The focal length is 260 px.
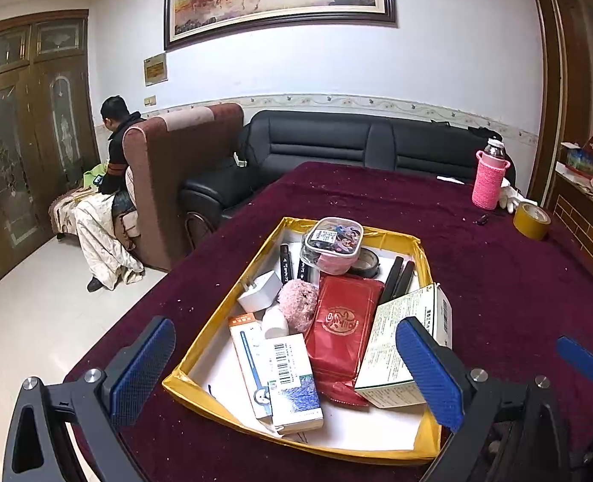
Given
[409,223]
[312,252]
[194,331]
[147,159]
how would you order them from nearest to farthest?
1. [194,331]
2. [312,252]
3. [409,223]
4. [147,159]

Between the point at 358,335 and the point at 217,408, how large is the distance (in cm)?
14.8

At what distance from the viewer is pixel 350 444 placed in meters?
0.168

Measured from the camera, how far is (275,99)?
174.5 centimetres

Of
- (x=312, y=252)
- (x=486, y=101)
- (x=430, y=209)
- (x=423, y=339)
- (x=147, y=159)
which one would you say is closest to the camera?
(x=423, y=339)

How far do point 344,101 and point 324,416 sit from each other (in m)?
1.848

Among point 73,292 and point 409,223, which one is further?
point 73,292

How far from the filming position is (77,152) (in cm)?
213.0

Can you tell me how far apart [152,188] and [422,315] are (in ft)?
4.454

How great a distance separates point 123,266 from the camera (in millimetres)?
1467

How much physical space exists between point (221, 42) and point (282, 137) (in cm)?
101.9

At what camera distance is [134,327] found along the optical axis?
0.860ft

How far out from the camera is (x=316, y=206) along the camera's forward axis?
21.86 inches

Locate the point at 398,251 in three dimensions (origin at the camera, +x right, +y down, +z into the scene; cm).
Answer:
(15.9, 1.6, 38.7)

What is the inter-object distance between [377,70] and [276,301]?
1773 mm

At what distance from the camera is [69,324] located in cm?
108.0

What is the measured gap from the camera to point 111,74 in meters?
1.920

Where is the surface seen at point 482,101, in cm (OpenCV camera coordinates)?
(130.9, -96.4, 128.9)

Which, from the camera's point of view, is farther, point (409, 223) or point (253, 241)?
point (409, 223)

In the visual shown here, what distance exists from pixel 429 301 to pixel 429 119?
1.769m

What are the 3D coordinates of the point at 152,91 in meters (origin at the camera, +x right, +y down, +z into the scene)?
(-1.369, -1.439, 1.937)

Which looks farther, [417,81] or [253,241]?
[417,81]

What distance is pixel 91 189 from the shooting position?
177.7 centimetres
